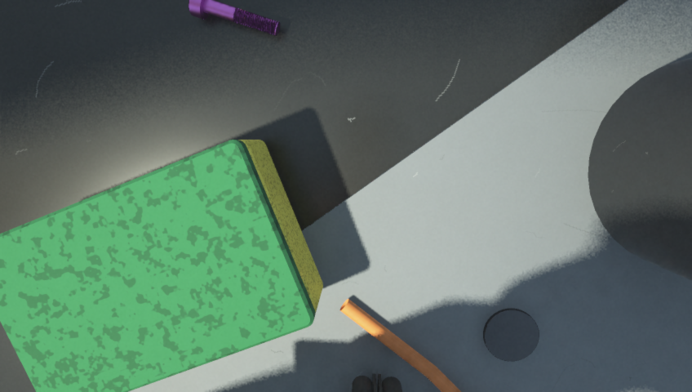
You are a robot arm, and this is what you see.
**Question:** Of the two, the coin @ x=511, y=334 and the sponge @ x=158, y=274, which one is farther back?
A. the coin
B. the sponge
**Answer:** A

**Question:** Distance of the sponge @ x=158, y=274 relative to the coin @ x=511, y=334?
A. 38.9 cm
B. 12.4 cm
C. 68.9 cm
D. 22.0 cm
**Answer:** B

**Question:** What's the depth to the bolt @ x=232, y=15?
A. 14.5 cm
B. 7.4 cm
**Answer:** A

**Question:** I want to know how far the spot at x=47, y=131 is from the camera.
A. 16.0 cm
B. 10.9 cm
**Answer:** A

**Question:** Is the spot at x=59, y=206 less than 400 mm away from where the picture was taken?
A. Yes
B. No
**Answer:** A

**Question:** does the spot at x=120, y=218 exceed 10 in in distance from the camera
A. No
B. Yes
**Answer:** A

